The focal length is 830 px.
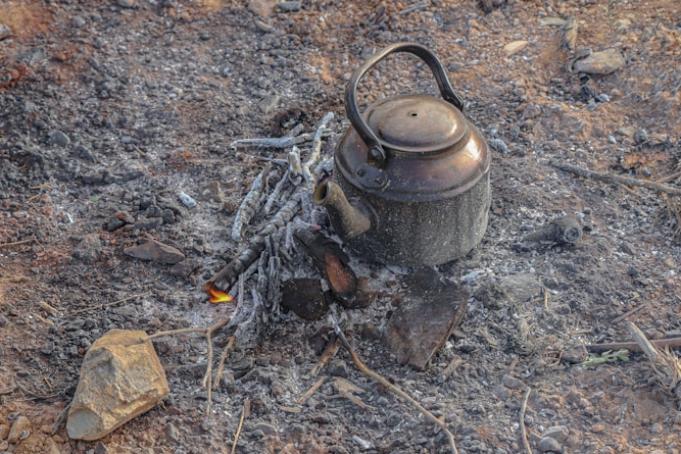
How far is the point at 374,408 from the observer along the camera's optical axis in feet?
10.6

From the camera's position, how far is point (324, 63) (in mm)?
4789

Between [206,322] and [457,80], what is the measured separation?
82.1 inches

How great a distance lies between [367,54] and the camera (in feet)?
15.9

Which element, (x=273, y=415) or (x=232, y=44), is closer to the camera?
(x=273, y=415)

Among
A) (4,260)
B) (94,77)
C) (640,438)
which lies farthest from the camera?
(94,77)

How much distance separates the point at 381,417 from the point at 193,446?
2.32ft

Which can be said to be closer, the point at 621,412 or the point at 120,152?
the point at 621,412

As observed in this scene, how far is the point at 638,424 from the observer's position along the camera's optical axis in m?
3.07

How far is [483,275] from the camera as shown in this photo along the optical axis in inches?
146

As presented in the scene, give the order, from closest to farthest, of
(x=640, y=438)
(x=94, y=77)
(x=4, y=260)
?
(x=640, y=438), (x=4, y=260), (x=94, y=77)

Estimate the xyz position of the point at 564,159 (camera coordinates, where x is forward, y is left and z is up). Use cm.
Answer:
(419, -115, 35)

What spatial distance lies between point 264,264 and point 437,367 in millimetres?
877

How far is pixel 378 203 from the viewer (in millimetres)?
3329

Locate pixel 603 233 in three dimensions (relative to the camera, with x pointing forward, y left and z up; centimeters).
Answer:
(384, -124, -3)

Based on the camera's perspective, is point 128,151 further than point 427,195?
Yes

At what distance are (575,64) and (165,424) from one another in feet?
9.90

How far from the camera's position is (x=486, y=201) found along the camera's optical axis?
355 centimetres

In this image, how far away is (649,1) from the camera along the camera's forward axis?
194 inches

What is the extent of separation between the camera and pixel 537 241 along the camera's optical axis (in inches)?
150

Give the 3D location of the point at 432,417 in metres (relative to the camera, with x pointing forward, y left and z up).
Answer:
(3.14, -0.35, -0.72)

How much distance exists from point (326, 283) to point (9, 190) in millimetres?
1706

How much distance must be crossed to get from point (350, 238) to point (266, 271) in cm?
46
